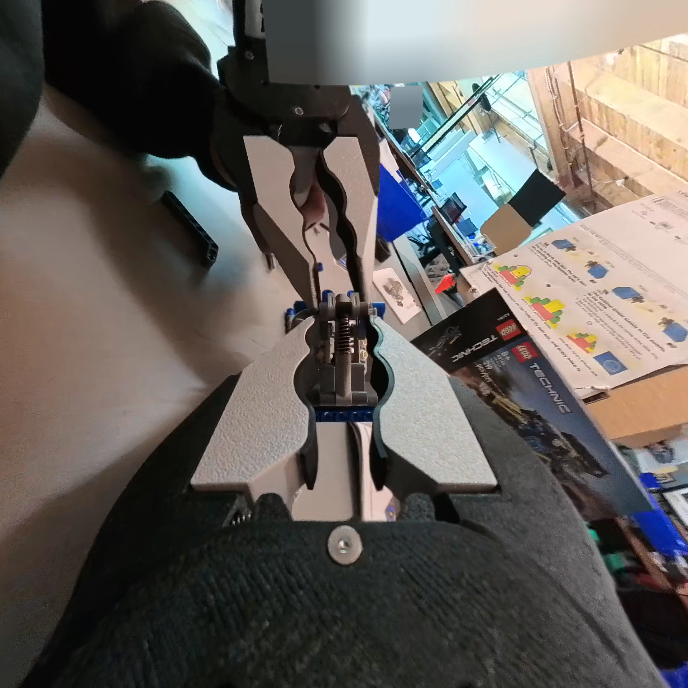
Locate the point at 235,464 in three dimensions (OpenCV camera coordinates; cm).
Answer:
(-2.5, 2.8, 6.7)

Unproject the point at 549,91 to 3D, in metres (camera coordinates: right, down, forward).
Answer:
(3.425, -4.202, 4.811)

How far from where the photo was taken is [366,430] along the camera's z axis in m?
0.236

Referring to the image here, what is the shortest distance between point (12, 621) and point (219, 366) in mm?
119

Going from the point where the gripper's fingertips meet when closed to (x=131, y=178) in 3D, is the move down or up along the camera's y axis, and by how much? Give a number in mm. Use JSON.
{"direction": "up", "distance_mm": 105}

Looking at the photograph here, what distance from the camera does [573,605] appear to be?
46 mm

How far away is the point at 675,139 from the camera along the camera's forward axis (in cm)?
360.6

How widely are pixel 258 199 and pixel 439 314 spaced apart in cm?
62.0

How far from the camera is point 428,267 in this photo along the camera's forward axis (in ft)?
9.070

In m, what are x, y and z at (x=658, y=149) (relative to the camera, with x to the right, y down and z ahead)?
(4.543, -2.807, 4.175)

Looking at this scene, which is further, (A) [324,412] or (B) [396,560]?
(A) [324,412]

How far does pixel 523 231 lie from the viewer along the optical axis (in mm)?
1813

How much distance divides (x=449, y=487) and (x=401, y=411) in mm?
23

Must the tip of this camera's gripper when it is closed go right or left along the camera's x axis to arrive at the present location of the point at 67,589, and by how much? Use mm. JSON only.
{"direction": "left", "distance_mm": 91}

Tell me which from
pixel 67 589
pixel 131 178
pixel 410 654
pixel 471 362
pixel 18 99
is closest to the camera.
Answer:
pixel 410 654

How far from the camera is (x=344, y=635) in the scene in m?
0.040

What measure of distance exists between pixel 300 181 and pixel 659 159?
267.02 inches

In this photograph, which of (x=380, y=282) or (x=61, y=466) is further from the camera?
(x=380, y=282)

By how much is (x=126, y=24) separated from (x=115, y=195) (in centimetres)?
11.9

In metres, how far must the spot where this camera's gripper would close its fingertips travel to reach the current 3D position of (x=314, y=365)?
0.050

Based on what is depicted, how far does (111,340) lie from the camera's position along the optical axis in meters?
0.144

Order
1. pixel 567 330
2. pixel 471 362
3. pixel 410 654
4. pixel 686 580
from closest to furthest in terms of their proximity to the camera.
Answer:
pixel 410 654
pixel 471 362
pixel 567 330
pixel 686 580

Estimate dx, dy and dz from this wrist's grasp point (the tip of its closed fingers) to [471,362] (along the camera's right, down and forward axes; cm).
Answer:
(15.9, 3.7, 20.7)

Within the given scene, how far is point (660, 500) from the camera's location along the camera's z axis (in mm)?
1864

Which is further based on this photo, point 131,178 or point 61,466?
point 131,178

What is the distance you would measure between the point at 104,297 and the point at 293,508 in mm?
155

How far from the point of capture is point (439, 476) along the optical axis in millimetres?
65
